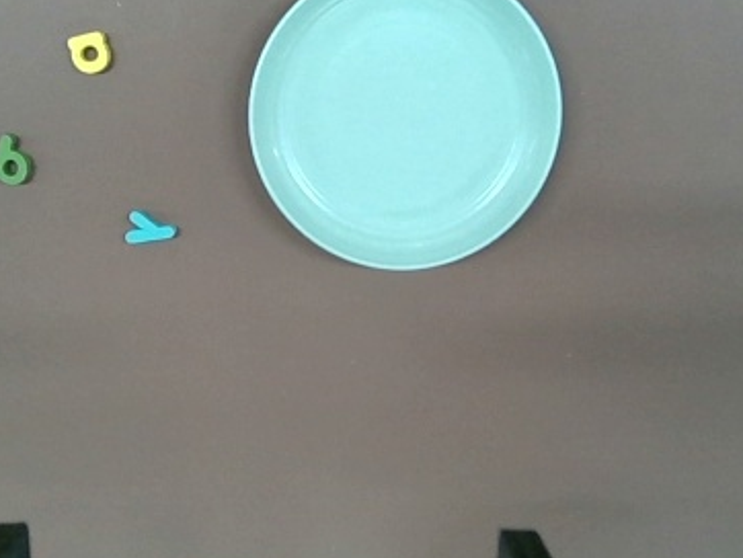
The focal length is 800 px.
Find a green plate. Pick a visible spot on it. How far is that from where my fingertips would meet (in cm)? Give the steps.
Where the fingertips would meet: pixel (271, 546), depth ~ 16.4 cm
Green plate: pixel (405, 111), depth ~ 52.5 cm
Forward = object depth - fingertip depth = 52.5 - 16.4 = 36.1 cm
Right of the fingertips ~ 6.5 cm
Down from the fingertips ~ -15.6 cm
Distance = sqrt(forward**2 + right**2 + down**2) = sqrt(36.1**2 + 6.5**2 + (-15.6)**2) = 39.9 cm
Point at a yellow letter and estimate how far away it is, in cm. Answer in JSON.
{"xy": [87, 52], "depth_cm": 52.6}
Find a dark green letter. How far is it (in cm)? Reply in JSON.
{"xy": [9, 161], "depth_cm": 54.8}
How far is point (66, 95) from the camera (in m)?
0.536
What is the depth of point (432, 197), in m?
0.541
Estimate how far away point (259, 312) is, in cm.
57.6
